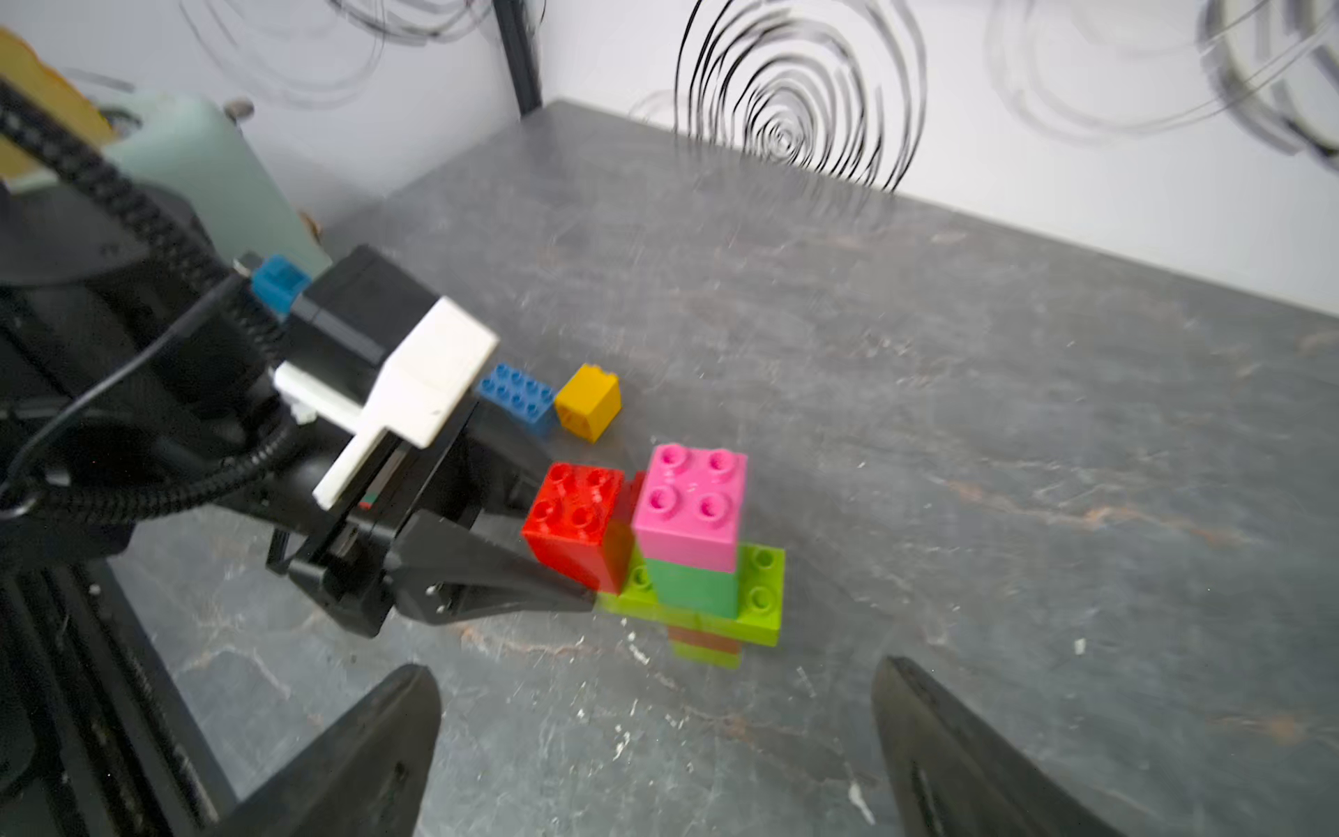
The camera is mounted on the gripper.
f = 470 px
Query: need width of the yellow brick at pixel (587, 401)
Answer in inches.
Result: About 1.7 in across.
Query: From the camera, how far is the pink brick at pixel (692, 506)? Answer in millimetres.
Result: The camera is 149 mm from the pink brick at pixel (692, 506).
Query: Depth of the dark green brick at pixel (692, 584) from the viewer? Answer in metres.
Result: I'd say 0.169 m.
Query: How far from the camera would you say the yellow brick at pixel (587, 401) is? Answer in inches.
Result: Close to 13.4 in.
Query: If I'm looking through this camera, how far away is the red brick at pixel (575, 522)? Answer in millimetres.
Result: Its depth is about 172 mm.
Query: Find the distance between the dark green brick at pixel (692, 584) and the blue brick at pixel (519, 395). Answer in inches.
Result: Close to 9.2 in.
